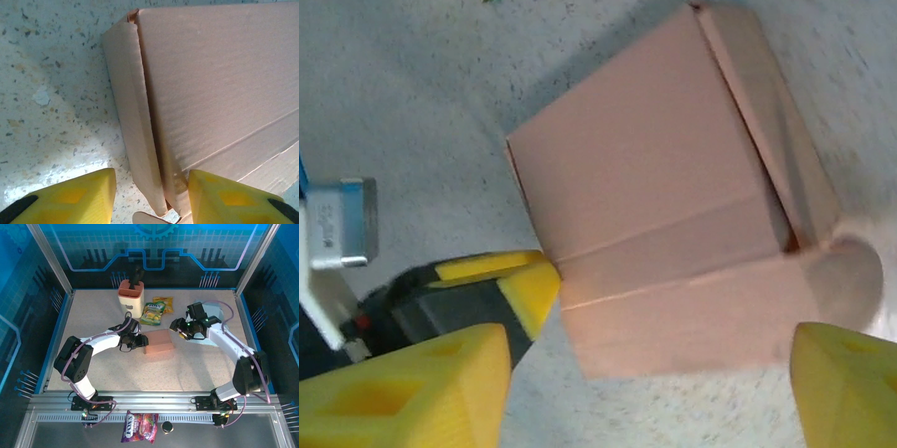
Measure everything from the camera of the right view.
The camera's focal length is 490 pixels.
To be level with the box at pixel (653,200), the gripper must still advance 11 centimetres.
